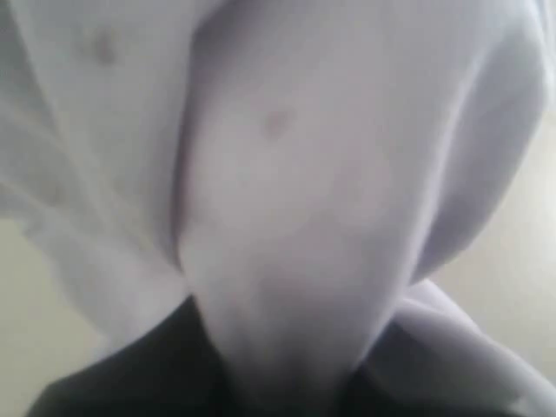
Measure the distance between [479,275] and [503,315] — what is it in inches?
1.66

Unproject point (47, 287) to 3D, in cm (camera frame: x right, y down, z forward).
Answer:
(-18.4, 7.9, 34.7)

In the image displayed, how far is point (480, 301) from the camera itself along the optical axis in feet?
1.285

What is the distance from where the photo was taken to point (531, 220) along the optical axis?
47.6 cm

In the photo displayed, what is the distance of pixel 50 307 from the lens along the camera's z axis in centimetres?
33.5

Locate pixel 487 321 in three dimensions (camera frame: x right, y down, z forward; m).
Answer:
(0.185, 0.116, 0.377)

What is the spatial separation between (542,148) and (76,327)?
23.02 inches

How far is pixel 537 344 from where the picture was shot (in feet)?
1.205

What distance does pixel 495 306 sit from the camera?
390 mm

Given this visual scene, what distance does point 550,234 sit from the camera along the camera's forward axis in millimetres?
464

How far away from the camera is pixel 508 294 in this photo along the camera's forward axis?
401 mm

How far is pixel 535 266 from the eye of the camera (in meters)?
0.430

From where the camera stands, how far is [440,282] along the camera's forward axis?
1.315 ft

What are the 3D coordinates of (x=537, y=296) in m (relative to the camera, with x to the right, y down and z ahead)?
(0.244, 0.100, 0.404)
